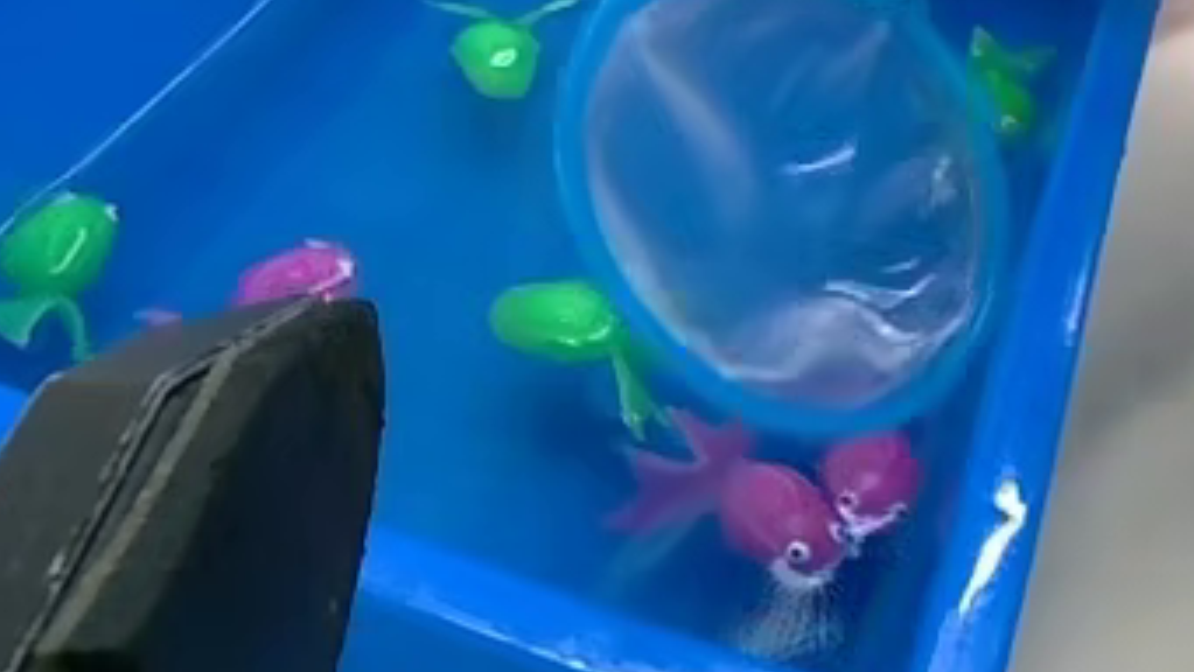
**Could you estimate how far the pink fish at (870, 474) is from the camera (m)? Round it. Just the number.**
0.21

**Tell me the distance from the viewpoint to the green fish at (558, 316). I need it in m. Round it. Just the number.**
0.21

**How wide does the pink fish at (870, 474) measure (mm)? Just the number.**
15

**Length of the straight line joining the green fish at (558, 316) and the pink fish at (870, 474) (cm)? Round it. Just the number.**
5

